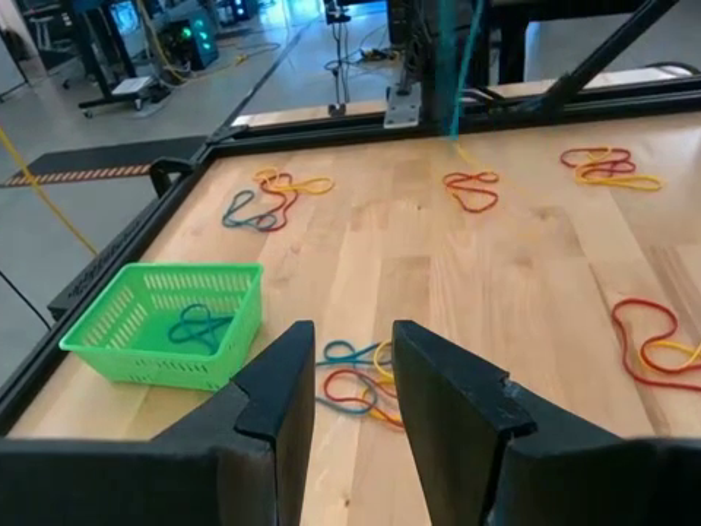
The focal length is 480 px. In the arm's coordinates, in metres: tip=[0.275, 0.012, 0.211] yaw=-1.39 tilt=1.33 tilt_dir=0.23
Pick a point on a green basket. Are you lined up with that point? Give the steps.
Green basket: at (117, 336)
Spot straight below the gripper: below the image
Gap right in the image ≈ -0.232 m
Gap up in the image ≈ 0.251 m
Image right, in the arm's axes = (cos(yaw), sin(yaw)) = (cos(-1.39), sin(-1.39)) = (0.180, -0.984)
Image up, in the arm's axes = (-sin(yaw), cos(yaw)) = (0.984, 0.180)
Move = gap right × image right + gap up × image up = -0.232 × (0.180, -0.984) + 0.251 × (0.984, 0.180) = (0.205, 0.273) m
New position = tip + move = (0.275, 0.012) + (0.205, 0.273) = (0.480, 0.285) m
Length of the move = √(0.205² + 0.273²) = 0.341 m
Lined up (within 0.02 m)? 0.341 ≥ 0.02, so no
